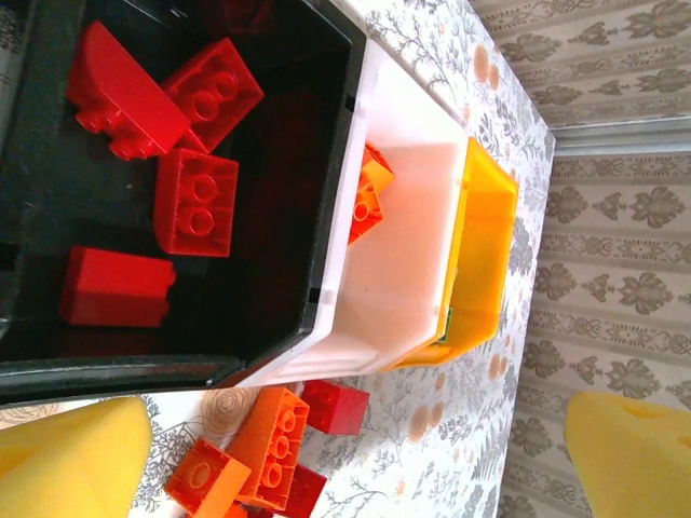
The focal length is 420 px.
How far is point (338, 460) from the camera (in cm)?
34.6
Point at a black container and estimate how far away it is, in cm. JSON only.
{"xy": [243, 308], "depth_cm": 20.6}
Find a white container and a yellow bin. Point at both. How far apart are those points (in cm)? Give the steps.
White container: at (382, 304), depth ≈ 30.0 cm
Yellow bin: at (486, 216), depth ≈ 38.6 cm
Difference in the image plane ≈ 12.5 cm
Depth difference = 38.6 - 30.0 = 8.6 cm
Total distance = √(difference in the image plane² + depth difference²) = √(12.5² + 8.6²) = 15.2 cm
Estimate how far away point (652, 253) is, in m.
0.672
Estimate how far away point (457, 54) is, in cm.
42.8
